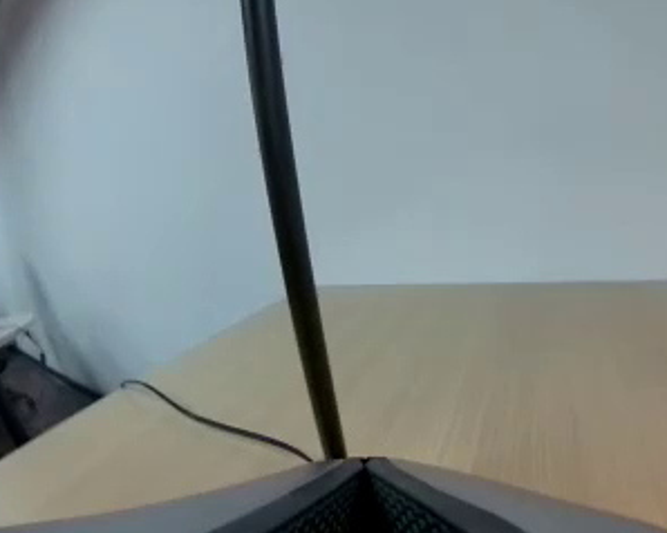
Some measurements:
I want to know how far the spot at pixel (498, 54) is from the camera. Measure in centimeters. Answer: 47.6 cm
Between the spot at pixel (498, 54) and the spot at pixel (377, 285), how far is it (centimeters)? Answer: 47.6 cm
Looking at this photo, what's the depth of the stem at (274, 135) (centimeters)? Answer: 10.4 cm
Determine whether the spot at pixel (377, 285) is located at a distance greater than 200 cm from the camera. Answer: no
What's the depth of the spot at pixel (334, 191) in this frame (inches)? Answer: 27.2 in
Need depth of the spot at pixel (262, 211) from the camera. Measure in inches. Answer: 31.6 in
